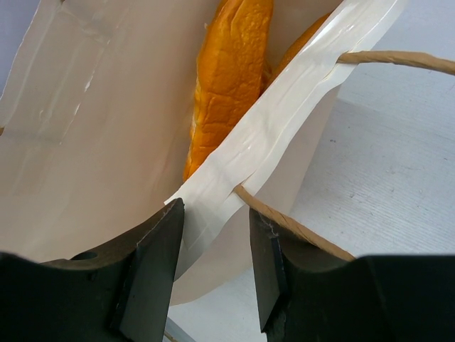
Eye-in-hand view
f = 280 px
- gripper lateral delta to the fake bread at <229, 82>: Right by 0.7 cm.
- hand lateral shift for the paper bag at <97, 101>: Left by 9.0 cm.
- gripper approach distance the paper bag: 8.7 cm.
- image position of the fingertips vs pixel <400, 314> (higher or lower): Higher.
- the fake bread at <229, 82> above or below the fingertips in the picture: Above.
